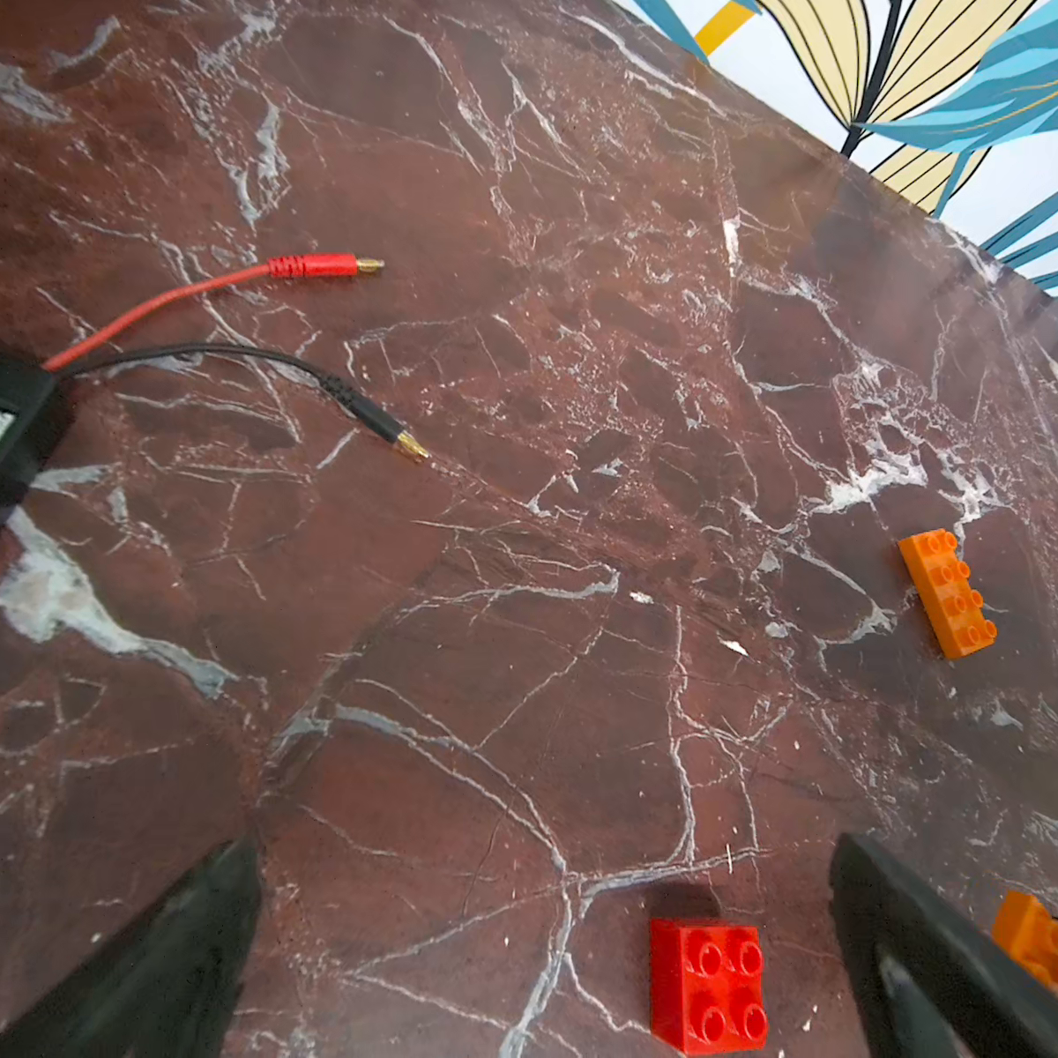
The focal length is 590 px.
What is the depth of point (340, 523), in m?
0.21
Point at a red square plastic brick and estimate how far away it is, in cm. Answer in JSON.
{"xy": [705, 957], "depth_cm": 19.2}
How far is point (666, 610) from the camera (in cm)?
25.6
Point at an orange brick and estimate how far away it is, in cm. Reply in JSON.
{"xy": [941, 570], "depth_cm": 32.1}
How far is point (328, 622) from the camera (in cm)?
19.9
